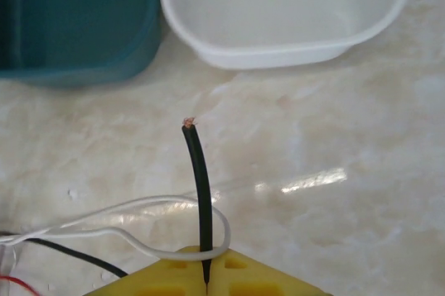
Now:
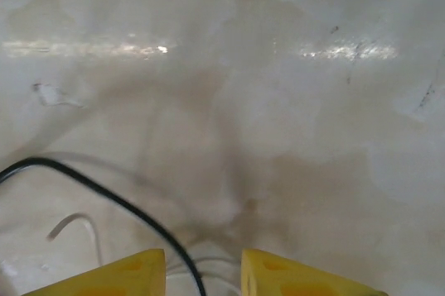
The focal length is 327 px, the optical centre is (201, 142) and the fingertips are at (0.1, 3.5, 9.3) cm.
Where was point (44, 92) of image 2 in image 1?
[71, 193]
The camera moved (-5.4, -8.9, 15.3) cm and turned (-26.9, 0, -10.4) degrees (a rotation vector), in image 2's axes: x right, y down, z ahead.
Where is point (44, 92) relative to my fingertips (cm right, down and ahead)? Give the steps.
In image 1: (71, 193)
Lens distortion: small
Without the rotation = (71, 193) rotated by (26.9, 0, 10.4) degrees = (71, 10)
Shift in y = 10 − 92 = -82 px
Pixels from centre = 10 − 142 = -132 px
Depth = (focal length × move down − pixels from centre × move ahead) / shift = (327 × (-8.9) − (-132) × 15.3) / (-82) = (-2910.3 − (-2019.6)) / (-82) = -890.7 / (-82) = 10.9 cm
Right of the camera = (x − centre x) × depth / focal length = (44 − 201) × 10.9 / 327 = -5.2 cm
Down from the camera = (y − centre y) × depth / focal length = (92 − 142) × 10.9 / 327 = -1.7 cm
From the fingertips = (right, down, depth) − fingertips = (-5.2, -1.7, 10.9) − (0.1, 3.5, 9.3) = (-5.3, -5.2, 1.6) cm
If I closed now, would that point be between the fingertips? no
